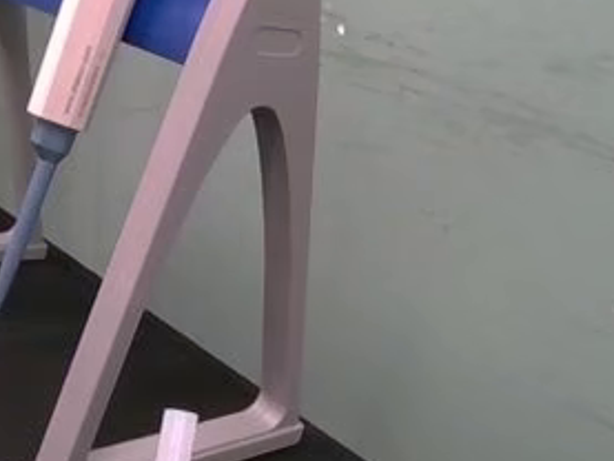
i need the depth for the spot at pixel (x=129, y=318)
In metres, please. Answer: 0.377 metres
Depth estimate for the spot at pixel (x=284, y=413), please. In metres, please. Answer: 0.487 metres
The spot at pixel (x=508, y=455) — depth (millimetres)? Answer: 746 millimetres
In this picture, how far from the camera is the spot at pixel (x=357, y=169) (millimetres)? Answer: 832 millimetres
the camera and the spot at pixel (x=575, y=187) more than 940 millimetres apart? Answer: no
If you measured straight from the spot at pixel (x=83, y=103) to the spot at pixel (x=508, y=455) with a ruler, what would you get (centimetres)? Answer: 50.2 centimetres
